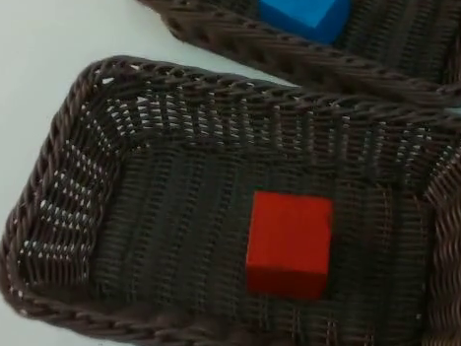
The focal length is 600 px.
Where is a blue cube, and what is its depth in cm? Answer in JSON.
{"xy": [311, 13], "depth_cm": 41.9}
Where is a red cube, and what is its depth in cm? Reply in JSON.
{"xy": [292, 225], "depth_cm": 36.2}
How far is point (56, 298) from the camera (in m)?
0.36
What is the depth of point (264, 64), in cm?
45.5
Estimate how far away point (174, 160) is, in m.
0.44
